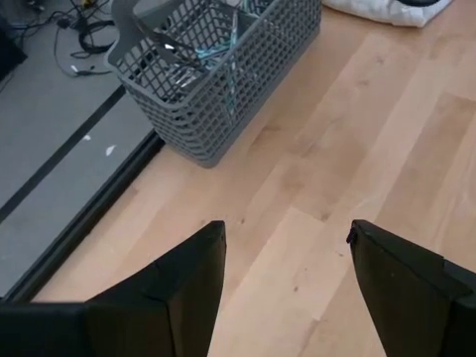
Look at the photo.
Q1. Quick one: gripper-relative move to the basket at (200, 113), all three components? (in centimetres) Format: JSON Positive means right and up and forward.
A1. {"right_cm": -7.7, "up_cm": 0.6, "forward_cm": 25.8}

